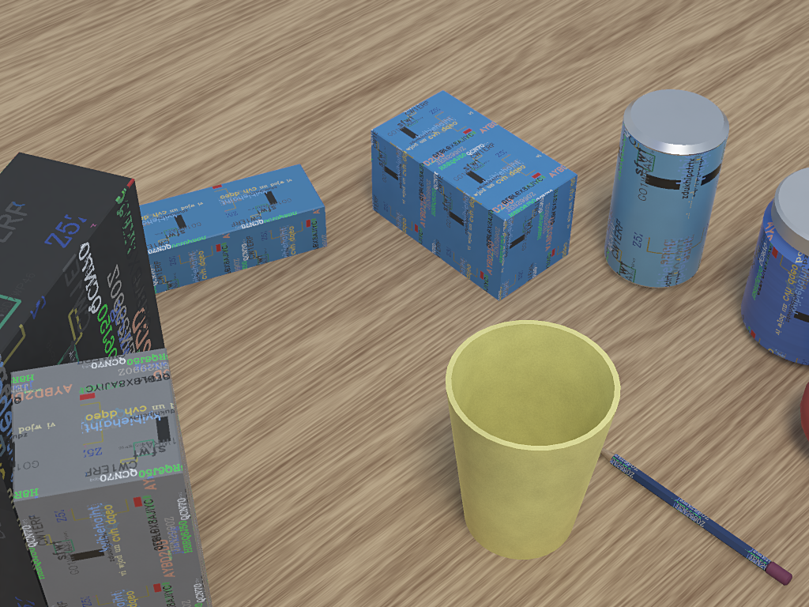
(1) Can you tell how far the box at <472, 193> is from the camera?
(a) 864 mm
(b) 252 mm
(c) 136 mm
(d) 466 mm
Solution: a
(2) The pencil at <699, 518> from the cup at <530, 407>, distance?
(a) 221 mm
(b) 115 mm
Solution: b
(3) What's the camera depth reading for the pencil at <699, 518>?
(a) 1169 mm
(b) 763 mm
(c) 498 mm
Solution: b
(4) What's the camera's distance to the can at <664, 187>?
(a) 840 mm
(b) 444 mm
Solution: a
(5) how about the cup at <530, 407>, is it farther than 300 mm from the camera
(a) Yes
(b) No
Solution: a
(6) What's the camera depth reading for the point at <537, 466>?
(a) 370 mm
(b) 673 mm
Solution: b
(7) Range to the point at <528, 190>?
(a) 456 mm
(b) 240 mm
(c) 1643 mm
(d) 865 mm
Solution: d
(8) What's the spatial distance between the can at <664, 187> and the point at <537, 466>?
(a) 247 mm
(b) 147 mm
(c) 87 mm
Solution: a
